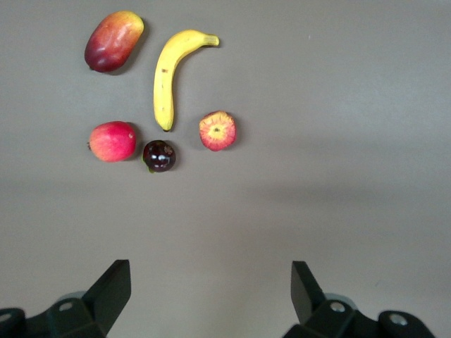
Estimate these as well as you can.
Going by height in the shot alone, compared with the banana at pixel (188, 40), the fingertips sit lower.
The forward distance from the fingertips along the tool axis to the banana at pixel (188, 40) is 33.1 cm.
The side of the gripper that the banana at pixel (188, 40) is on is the left.
